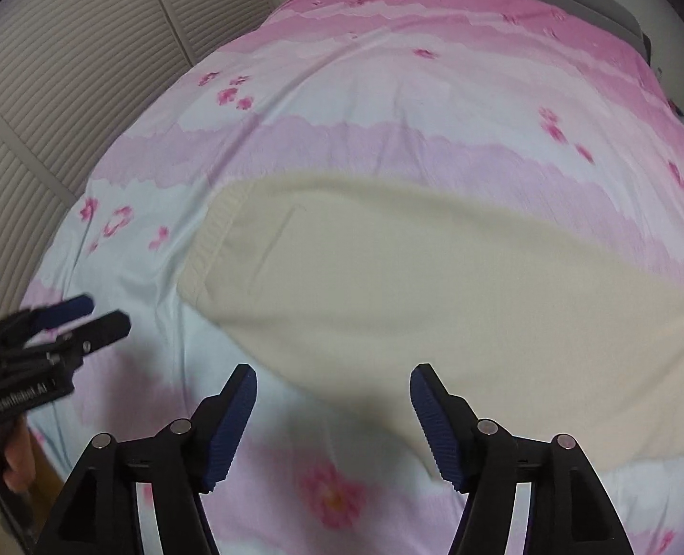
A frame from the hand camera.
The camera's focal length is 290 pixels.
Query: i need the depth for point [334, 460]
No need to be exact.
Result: roughly 0.21 metres
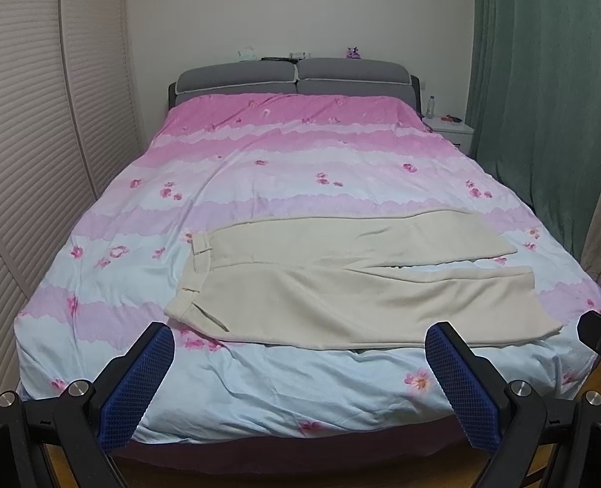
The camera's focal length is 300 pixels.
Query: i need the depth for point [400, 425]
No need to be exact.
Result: roughly 0.49 metres
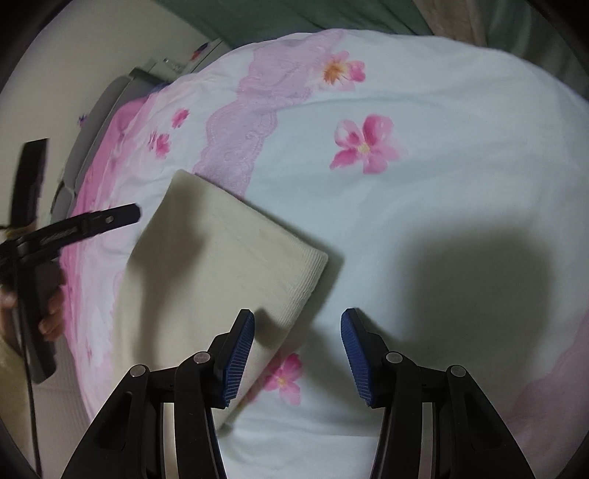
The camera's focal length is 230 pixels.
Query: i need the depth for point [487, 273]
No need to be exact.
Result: roughly 0.07 metres
